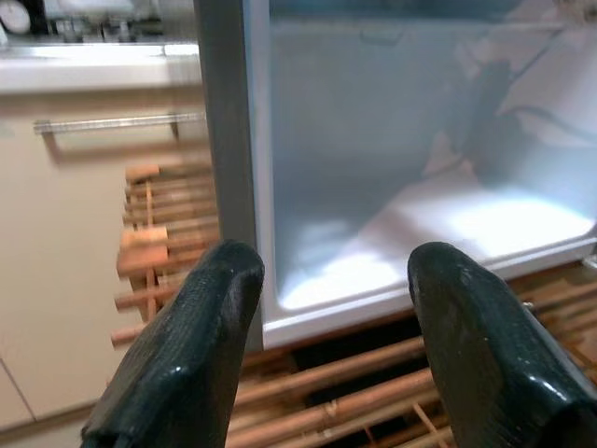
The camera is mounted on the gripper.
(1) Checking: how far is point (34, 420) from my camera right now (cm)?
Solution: 79.7 cm
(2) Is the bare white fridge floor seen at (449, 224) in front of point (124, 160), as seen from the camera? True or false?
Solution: true
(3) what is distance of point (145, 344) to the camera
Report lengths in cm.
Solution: 6.1 cm
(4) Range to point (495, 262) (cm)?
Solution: 35.8 cm
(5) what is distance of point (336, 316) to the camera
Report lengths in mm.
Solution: 303 mm
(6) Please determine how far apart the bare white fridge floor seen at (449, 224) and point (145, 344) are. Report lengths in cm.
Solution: 38.7 cm
